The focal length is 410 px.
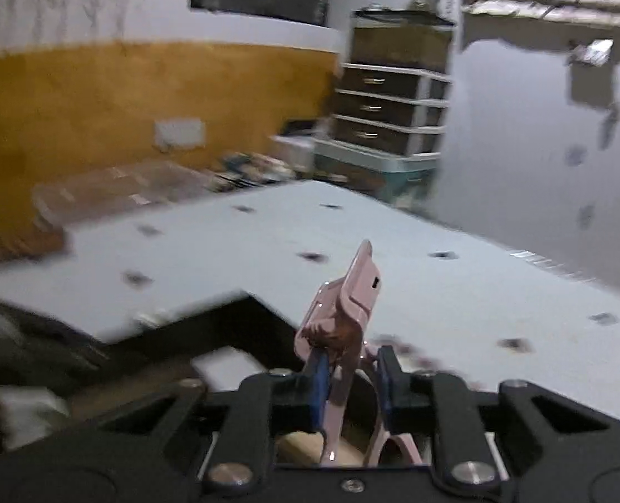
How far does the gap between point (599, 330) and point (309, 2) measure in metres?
1.638

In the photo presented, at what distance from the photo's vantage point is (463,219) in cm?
138.0

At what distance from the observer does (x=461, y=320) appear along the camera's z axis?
1.486ft

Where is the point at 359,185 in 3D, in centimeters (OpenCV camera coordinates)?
(15.8, -21.1, 131.0)

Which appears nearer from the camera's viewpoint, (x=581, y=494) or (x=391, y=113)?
(x=581, y=494)

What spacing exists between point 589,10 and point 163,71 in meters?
1.316

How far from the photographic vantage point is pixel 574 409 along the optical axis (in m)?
0.066

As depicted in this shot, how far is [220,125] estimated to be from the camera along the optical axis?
1402 millimetres

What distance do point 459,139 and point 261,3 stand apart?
907mm

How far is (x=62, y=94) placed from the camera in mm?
990

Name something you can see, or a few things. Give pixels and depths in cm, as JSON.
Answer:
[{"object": "pink clip", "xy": [344, 307], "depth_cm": 13.0}]

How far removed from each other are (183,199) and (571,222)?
1.101 metres

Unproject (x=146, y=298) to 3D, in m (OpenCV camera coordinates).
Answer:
(-0.191, 0.054, 0.454)

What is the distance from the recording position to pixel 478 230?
1.344m

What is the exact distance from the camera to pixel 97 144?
112.4cm

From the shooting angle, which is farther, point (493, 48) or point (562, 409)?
point (493, 48)

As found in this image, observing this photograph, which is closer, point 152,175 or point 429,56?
point 152,175

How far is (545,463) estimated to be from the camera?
0.166 ft
